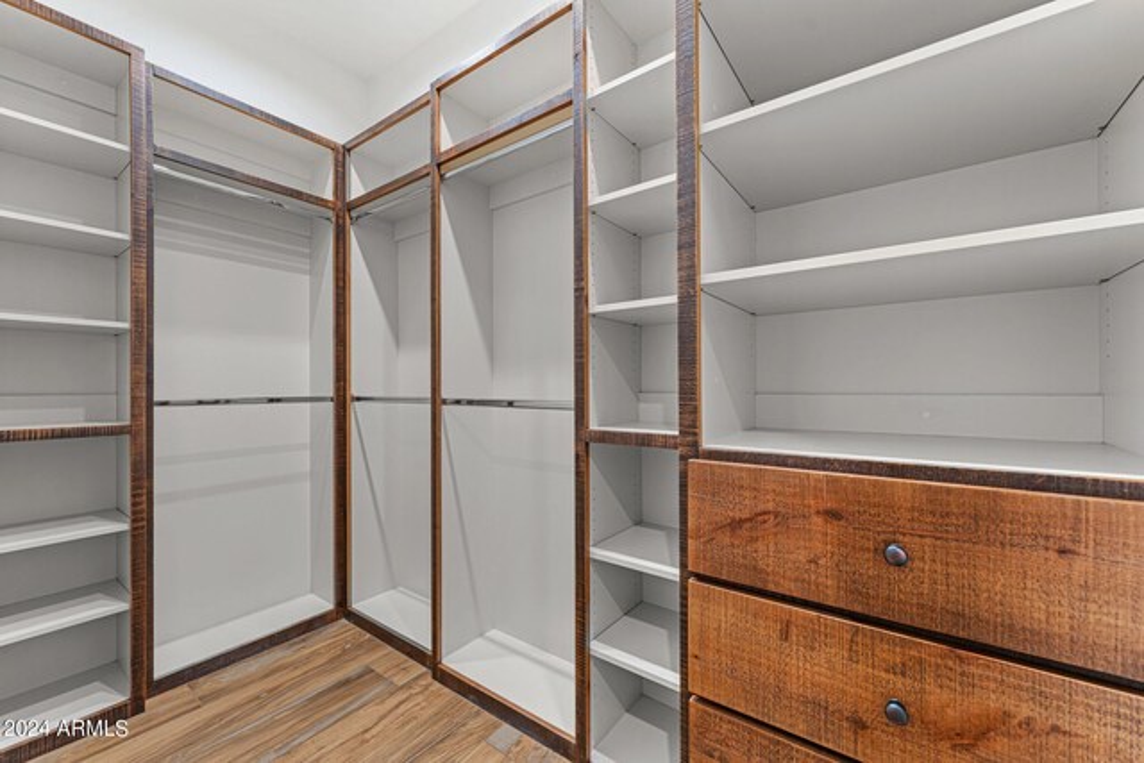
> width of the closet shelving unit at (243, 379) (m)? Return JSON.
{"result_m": 0.78}
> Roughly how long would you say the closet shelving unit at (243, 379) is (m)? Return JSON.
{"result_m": 2.36}
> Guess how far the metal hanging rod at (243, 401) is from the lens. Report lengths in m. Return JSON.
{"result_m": 2.45}
